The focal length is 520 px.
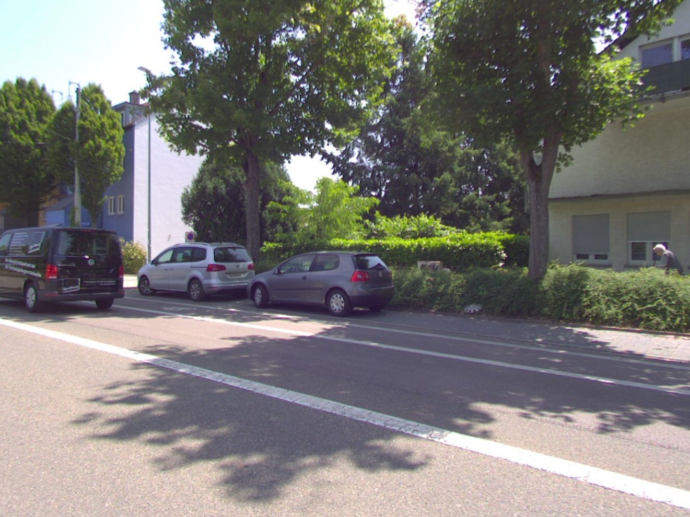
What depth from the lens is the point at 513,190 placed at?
135 feet

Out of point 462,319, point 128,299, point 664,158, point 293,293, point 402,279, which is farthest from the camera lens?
point 664,158

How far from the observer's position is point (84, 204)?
1214 inches

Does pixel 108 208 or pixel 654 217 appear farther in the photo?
pixel 108 208

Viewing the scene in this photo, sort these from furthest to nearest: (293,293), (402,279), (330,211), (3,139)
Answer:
(3,139), (330,211), (402,279), (293,293)

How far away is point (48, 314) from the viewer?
1041cm

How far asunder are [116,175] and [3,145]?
10644 mm

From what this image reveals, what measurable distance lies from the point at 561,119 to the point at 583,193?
28.5 feet

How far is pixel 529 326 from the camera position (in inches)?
422

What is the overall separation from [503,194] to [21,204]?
36780mm

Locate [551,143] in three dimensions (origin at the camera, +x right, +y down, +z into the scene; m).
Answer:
(4.58, -2.50, 11.75)

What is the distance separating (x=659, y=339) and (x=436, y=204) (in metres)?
24.7

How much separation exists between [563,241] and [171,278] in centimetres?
3423

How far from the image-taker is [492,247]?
16.3m

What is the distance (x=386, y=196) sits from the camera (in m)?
38.8

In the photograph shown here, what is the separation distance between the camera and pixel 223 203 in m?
25.5

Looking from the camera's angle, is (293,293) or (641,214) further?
(641,214)

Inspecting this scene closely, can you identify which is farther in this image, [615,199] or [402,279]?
[615,199]

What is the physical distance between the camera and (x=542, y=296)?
37.4ft

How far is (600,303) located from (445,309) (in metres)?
3.28

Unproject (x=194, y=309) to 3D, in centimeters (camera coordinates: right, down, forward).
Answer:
(-383, 126, 1307)

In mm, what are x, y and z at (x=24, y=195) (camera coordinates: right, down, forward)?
(-22595, -4334, 35420)

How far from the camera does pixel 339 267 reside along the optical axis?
12045mm
